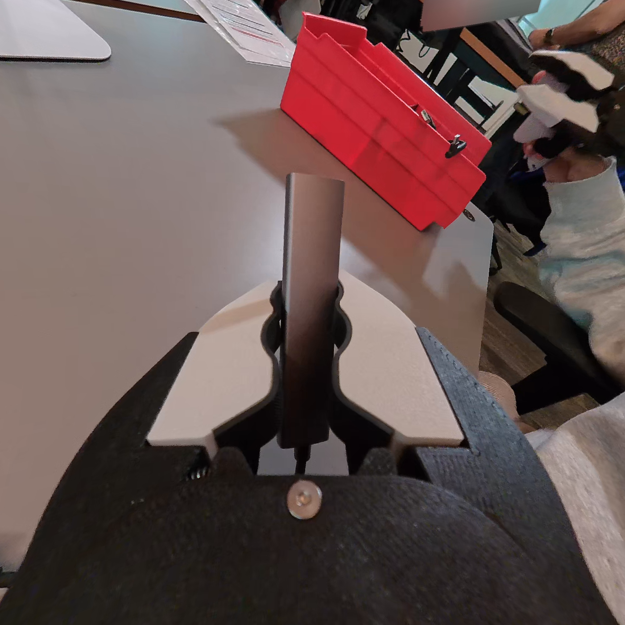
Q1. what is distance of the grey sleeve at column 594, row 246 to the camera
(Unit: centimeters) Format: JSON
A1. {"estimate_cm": 39}

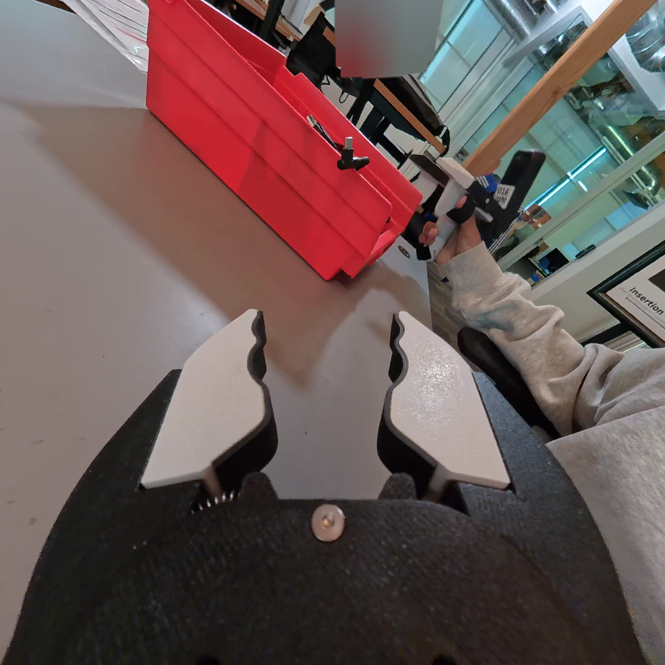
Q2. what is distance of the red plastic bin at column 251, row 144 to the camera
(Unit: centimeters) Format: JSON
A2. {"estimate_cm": 26}

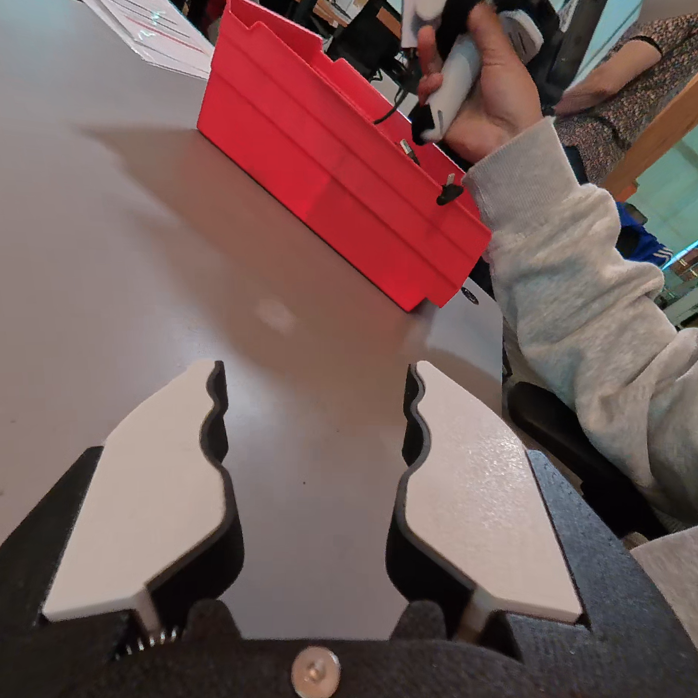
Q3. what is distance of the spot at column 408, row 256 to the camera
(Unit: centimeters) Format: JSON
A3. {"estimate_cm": 39}

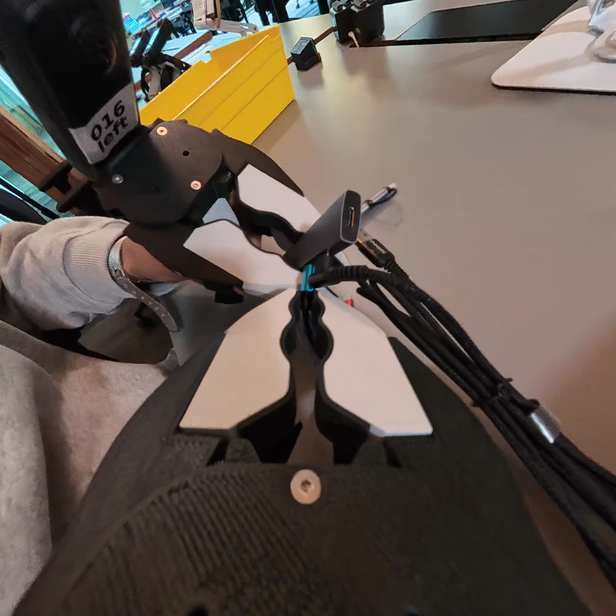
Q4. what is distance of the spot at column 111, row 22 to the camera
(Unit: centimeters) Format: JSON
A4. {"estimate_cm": 10}

